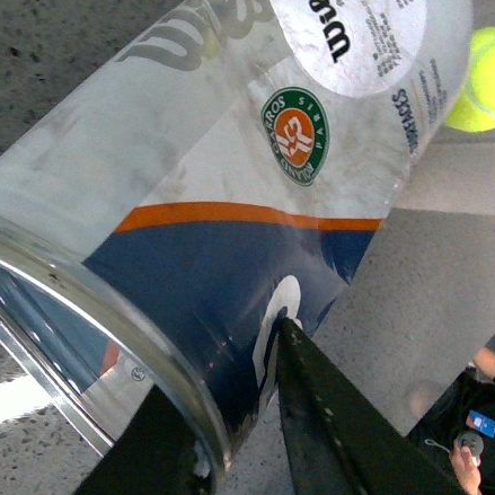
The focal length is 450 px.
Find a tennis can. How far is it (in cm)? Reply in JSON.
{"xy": [239, 193], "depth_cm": 9.4}
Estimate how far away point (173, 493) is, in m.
0.06
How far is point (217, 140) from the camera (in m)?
0.09
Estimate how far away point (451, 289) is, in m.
0.44
